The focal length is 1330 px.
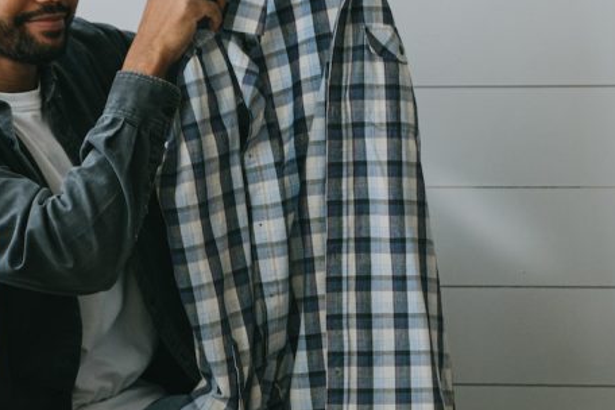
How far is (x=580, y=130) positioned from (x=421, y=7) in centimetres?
33

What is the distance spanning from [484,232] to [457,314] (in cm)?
15

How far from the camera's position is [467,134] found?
222 cm

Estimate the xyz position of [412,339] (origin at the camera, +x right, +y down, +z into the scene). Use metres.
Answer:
(0.15, 0.19, 1.83)

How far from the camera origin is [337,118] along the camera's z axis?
6.16 ft

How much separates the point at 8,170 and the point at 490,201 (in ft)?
2.70

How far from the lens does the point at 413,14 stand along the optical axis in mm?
2221

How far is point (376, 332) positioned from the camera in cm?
184

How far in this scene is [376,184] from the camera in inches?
73.1

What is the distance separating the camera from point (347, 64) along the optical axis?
1888mm

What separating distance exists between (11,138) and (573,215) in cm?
92

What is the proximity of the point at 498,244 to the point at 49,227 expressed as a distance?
0.84 meters

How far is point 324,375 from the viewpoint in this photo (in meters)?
1.86

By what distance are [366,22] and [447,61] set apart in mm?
374

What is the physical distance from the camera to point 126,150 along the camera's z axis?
1.72 meters

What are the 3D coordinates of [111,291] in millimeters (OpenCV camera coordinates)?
(-280, 125, 1910)

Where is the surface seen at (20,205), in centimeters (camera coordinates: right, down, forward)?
(-36, 0, 171)

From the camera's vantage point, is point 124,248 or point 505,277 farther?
point 505,277

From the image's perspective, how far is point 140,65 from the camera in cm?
177

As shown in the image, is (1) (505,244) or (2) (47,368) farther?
(1) (505,244)

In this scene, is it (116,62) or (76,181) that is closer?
(76,181)
